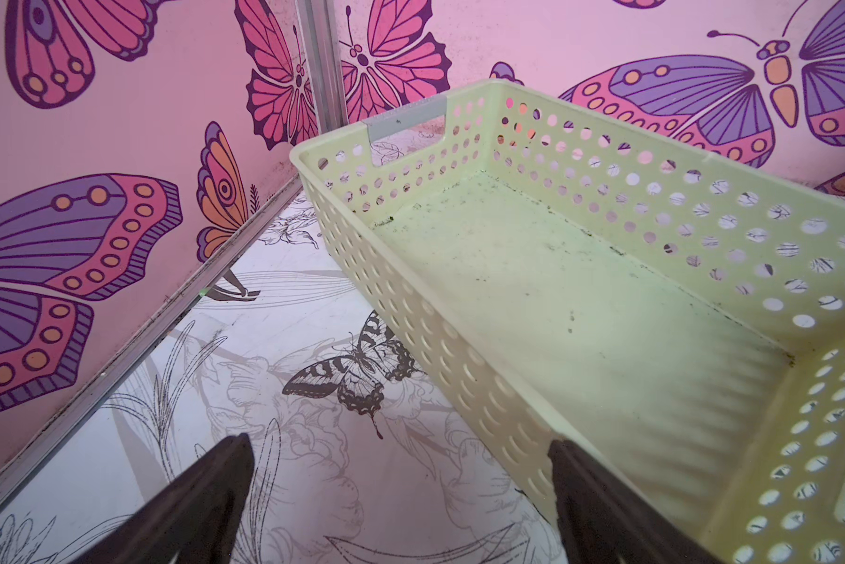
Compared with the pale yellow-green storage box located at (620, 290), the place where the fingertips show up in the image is lower.
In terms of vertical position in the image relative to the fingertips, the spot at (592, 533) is further down.
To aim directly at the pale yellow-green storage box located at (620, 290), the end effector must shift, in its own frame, down.
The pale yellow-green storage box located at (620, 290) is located 22.1 cm from the end effector's fingertips.
